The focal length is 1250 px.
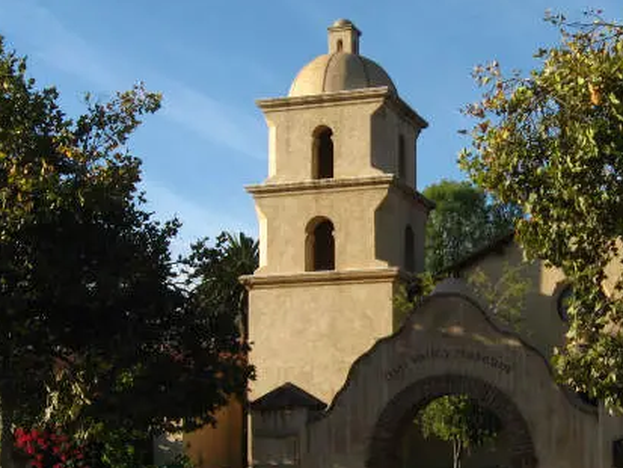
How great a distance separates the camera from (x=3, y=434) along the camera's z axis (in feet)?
69.2

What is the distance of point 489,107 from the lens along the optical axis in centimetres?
1608

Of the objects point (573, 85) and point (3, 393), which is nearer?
point (573, 85)

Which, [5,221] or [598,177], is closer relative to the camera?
[598,177]

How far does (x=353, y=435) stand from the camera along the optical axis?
65.5ft

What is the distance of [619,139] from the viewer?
46.8 feet

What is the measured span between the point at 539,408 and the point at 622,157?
5.81m

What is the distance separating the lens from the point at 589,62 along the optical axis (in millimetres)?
14749

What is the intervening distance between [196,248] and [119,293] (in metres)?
1.66

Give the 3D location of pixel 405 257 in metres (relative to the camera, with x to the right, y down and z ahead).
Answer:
(2.56, 0.64, 34.35)

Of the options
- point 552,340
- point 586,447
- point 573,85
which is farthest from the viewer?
point 552,340

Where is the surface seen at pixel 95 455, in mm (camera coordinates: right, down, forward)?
(-5207, 5356, 30681)

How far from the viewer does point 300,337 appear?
109 feet

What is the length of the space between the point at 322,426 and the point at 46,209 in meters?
5.49

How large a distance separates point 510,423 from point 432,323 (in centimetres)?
198

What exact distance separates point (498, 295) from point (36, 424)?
16.9 meters

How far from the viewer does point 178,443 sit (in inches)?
1461

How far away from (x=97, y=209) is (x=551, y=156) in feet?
25.2

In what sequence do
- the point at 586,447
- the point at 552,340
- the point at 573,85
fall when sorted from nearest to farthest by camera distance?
the point at 573,85, the point at 586,447, the point at 552,340

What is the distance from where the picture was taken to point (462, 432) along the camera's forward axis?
3370 cm

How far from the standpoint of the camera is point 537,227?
15.7 meters

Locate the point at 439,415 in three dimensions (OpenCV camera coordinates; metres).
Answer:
(3.48, 4.94, 33.83)

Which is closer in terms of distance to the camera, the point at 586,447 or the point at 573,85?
the point at 573,85
